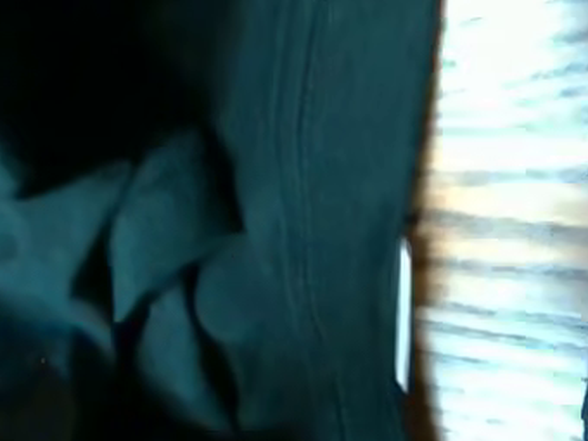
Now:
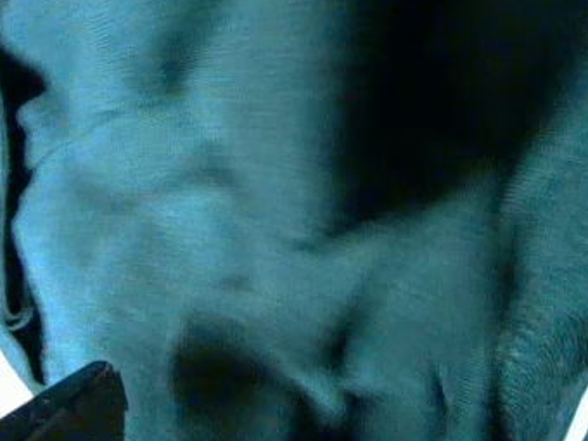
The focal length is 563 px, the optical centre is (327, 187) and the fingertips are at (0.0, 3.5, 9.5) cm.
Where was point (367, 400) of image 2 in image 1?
[133, 323]
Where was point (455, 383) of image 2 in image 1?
[212, 287]
